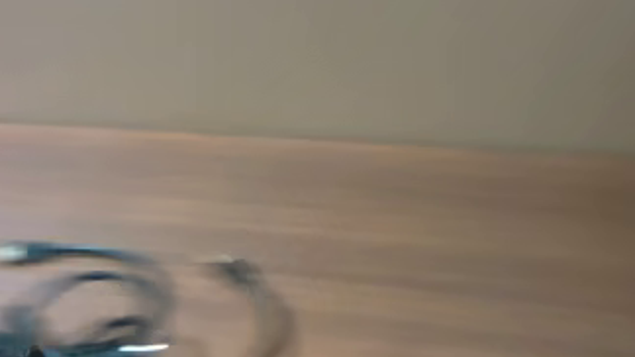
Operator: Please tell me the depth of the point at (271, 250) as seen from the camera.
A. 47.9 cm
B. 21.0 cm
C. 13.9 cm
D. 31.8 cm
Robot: A. 47.9 cm
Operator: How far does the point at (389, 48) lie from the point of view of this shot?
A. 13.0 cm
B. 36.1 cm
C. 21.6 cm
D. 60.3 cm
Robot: D. 60.3 cm
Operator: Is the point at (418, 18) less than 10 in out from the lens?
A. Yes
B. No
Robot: B. No
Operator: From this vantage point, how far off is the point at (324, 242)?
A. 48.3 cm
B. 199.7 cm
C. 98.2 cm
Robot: A. 48.3 cm
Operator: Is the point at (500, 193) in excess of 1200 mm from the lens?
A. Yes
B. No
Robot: B. No
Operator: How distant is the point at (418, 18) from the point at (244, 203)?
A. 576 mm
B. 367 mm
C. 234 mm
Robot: C. 234 mm
